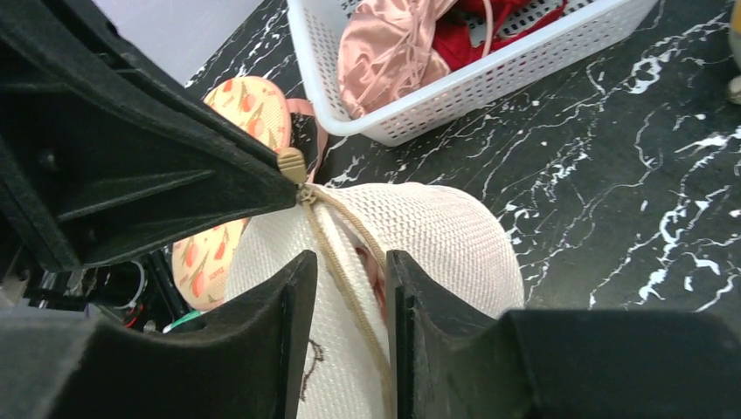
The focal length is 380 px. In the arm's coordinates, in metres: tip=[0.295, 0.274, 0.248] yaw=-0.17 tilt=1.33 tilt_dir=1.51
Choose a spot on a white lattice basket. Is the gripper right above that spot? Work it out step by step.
White lattice basket: pixel (467, 83)
Spot straight below the gripper: (356, 261)
Gap right in the picture ≈ 0.045 m
Gap up in the picture ≈ 0.198 m
Picture right, in the arm's axes = (cos(yaw), sin(yaw)) = (cos(-0.17), sin(-0.17)) = (0.986, -0.169)
Picture up, in the arm's axes = (-sin(yaw), cos(yaw)) = (0.169, 0.986)
Move = gap right * picture right + gap up * picture up = 0.045 * (0.986, -0.169) + 0.198 * (0.169, 0.986) = (0.078, 0.188) m
Goal = tip + move = (0.295, 0.274) + (0.078, 0.188) = (0.373, 0.462) m
Distance to move = sqrt(0.078^2 + 0.188^2) = 0.204 m
Lined up (within 0.02 m)? 0.204 >= 0.02, so no
